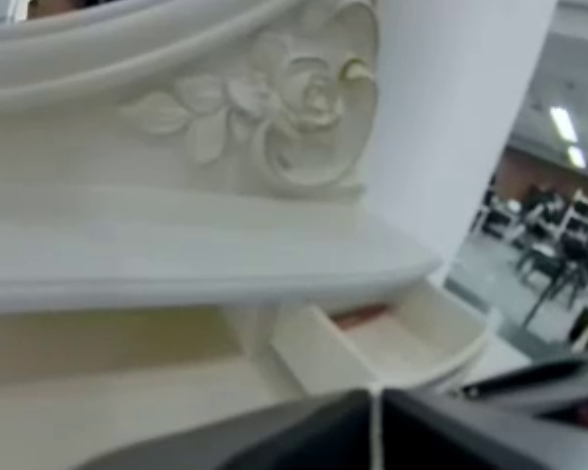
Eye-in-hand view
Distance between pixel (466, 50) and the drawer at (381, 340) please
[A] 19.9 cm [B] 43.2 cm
B
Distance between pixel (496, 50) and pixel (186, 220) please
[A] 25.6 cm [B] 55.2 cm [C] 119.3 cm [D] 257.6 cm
B
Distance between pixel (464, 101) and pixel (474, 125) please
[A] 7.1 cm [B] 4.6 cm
A
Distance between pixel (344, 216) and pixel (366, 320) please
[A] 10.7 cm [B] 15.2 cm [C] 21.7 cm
A
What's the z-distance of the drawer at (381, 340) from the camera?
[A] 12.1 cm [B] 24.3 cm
B
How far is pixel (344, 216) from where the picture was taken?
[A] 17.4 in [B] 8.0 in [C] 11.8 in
C
